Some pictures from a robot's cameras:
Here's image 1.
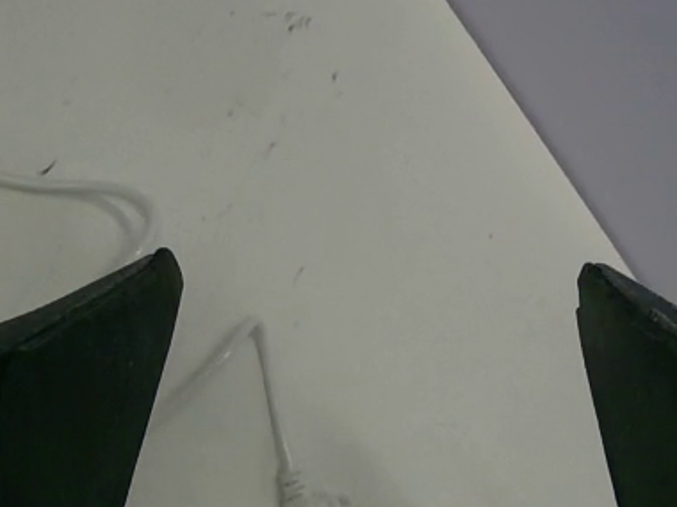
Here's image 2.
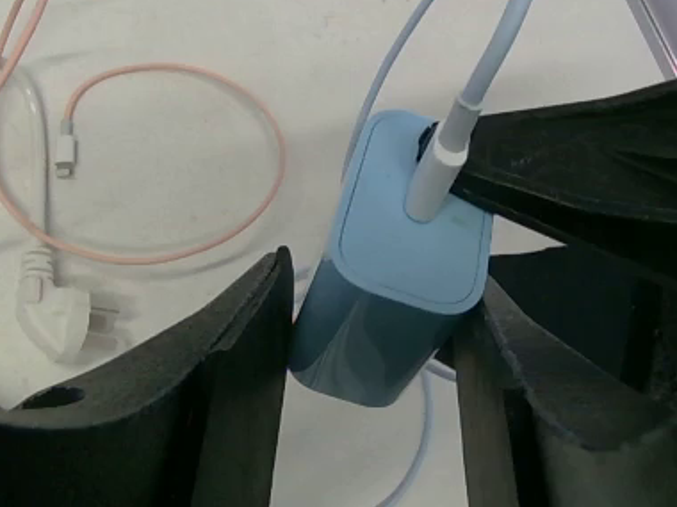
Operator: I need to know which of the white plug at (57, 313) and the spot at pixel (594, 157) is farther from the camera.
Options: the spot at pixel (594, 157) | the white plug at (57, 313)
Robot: the white plug at (57, 313)
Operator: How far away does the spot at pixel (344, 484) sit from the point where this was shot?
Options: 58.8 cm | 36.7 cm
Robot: 36.7 cm
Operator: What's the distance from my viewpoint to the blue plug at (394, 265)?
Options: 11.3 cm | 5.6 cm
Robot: 11.3 cm
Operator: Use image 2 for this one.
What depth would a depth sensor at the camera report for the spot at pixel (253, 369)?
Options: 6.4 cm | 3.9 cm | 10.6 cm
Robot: 10.6 cm
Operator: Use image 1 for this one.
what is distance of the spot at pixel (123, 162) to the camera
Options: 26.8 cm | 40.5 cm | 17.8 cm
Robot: 40.5 cm
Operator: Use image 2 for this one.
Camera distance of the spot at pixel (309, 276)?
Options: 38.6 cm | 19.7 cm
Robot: 38.6 cm
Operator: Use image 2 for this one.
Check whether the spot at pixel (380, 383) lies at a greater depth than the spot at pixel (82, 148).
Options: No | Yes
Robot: No
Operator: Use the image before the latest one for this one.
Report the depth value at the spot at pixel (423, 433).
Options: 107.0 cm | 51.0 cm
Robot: 51.0 cm
